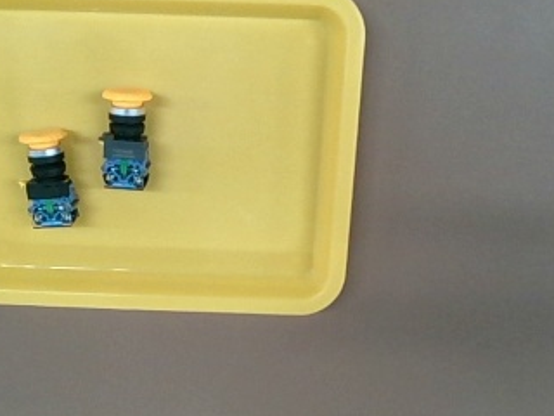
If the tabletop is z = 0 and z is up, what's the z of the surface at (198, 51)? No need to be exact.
~0.00 m
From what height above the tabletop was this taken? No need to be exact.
~0.56 m
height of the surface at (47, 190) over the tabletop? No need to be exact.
~0.03 m
